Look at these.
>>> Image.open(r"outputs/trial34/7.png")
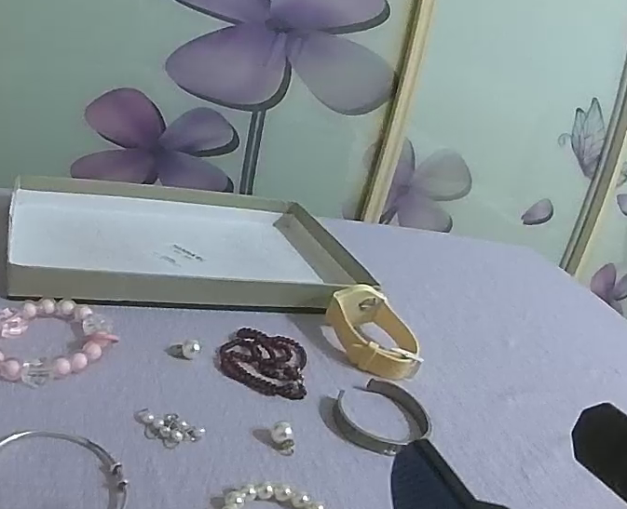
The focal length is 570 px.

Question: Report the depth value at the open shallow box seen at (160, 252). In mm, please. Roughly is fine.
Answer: 474

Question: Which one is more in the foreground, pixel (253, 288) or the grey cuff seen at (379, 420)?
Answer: grey cuff seen at (379, 420)

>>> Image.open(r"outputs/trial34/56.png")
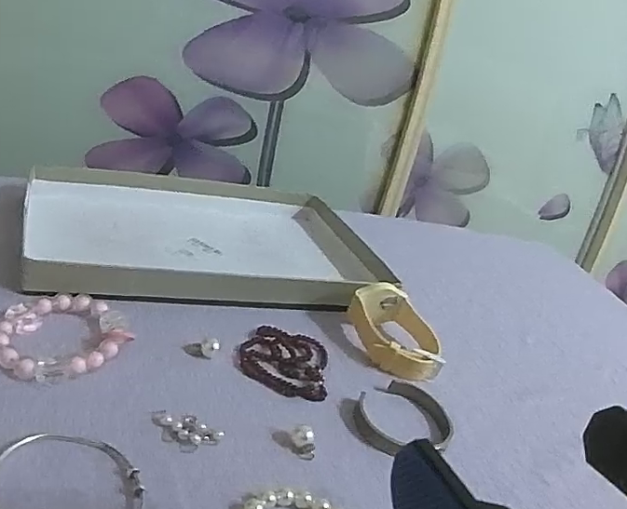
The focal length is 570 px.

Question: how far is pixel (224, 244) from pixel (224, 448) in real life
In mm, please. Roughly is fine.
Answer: 247

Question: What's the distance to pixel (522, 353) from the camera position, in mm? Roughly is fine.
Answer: 495

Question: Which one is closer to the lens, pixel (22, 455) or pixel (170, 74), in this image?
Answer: pixel (22, 455)

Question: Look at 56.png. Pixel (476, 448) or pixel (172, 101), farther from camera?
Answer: pixel (172, 101)

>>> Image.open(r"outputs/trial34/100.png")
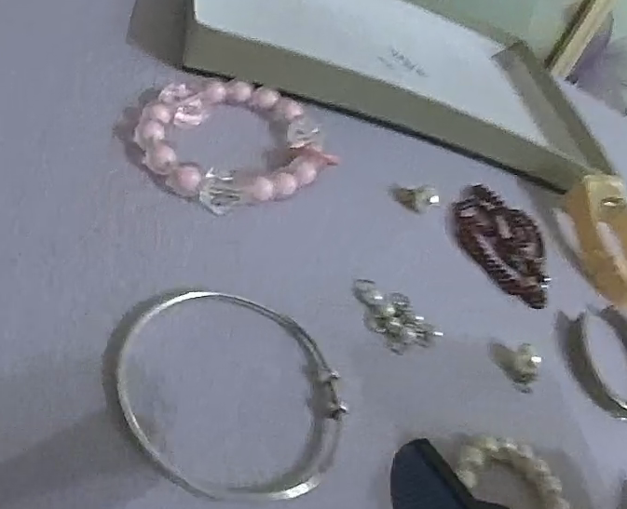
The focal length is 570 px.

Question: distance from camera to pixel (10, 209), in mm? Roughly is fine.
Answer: 172

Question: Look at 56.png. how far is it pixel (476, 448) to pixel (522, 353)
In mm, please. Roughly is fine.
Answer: 174

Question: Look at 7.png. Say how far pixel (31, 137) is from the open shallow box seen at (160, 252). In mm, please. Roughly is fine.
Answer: 480

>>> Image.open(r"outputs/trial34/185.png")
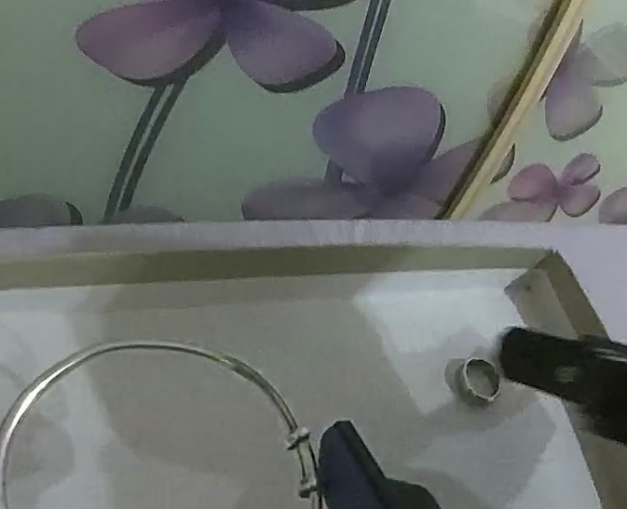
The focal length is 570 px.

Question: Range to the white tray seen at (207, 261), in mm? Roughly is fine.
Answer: 204

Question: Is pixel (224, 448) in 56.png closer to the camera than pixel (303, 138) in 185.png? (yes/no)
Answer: Yes

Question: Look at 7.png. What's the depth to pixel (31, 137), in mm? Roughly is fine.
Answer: 798

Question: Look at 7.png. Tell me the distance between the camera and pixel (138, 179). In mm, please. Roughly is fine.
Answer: 910

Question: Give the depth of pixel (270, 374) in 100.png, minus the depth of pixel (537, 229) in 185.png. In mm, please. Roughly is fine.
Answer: -163

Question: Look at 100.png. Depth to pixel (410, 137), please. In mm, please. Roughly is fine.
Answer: 308

